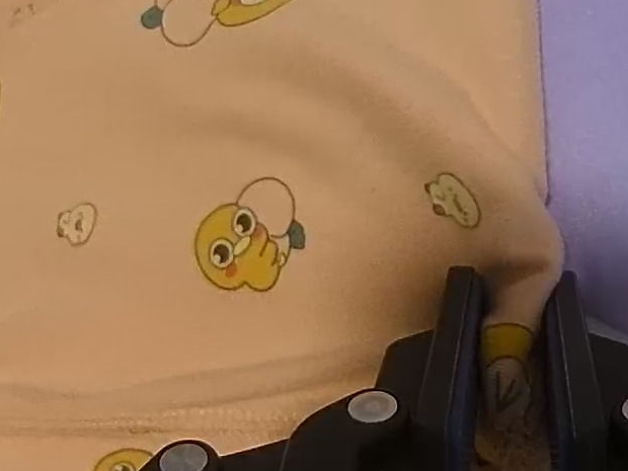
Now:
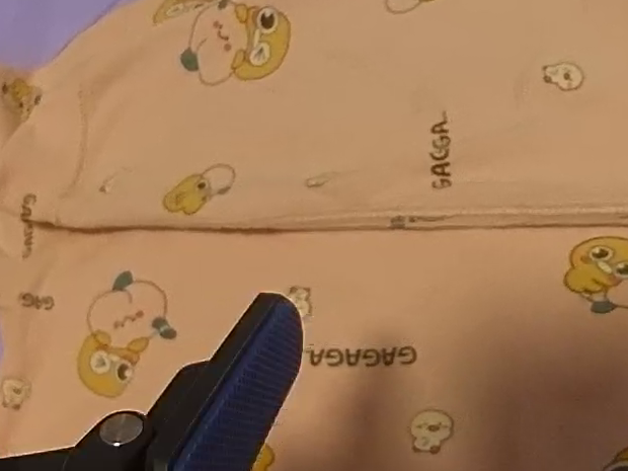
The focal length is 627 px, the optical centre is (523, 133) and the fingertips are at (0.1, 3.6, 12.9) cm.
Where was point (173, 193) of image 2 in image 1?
out of view
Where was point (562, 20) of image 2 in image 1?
[86, 141]
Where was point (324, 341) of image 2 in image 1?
out of view
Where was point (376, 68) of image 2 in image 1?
out of view
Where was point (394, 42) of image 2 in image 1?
out of view
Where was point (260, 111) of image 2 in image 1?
out of view
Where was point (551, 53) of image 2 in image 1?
[70, 192]
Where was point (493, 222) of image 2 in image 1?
[21, 433]
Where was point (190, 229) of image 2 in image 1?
out of view
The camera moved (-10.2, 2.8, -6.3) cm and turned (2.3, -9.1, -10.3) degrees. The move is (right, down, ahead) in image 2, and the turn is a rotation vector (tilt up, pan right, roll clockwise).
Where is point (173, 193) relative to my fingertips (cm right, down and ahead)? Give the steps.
Match in image 1: out of view, so can't triangulate
Depth by eye ≈ 19.7 cm
Right of the camera ≈ -12.4 cm
Down from the camera ≈ 2.1 cm
From the fingertips = (right, down, depth) - fingertips = (-12.4, 2.1, 19.7) - (0.1, 3.6, 12.9) = (-12.5, -1.5, 6.8) cm
Between the fingers? no
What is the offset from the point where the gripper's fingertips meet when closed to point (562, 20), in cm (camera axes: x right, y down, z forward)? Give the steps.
Match in image 1: (86, 141)
Lens distortion: too large to triangulate
Depth by eye ≈ 21.1 cm
Right of the camera = (x - centre x) × depth / focal length = (562 - 523) × 21.1 / 627 = 1.3 cm
Down from the camera = (y - centre y) × depth / focal length = (20 - 133) × 21.1 / 627 = -3.8 cm
From the fingertips = (right, down, depth) - fingertips = (1.3, -3.8, 21.1) - (0.1, 3.6, 12.9) = (1.2, -7.4, 8.2) cm
Between the fingers? no
